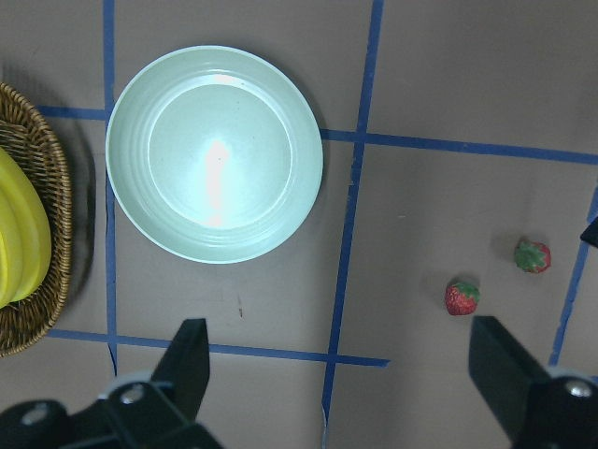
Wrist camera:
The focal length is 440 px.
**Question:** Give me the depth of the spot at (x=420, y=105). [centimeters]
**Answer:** 40.6cm.

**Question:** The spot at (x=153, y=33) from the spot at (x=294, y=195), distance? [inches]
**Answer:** 7.6in.

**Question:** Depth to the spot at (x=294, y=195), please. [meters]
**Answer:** 0.414m.

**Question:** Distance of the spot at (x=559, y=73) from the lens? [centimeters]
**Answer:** 39.8cm.

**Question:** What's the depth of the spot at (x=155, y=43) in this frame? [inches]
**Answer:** 15.5in.

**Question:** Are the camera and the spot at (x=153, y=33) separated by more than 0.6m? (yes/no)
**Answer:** No.

